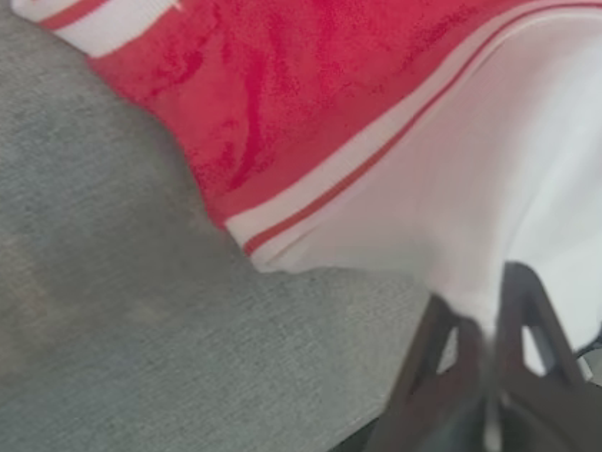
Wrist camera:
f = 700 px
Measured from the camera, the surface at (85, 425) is 206 mm away.
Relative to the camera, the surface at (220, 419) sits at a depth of 219 mm.
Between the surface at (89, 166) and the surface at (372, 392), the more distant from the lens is the surface at (372, 392).
